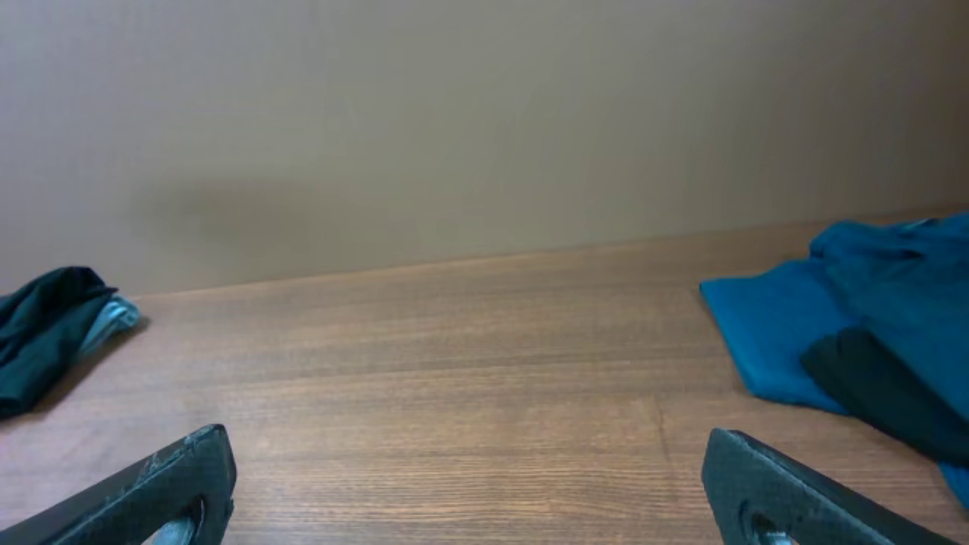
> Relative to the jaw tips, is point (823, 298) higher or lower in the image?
higher
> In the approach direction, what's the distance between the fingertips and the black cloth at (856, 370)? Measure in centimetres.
20.1
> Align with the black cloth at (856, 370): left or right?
right
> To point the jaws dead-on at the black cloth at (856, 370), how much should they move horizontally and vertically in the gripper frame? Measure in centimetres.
25.3 to the right; 12.6 down
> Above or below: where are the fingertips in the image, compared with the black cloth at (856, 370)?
below
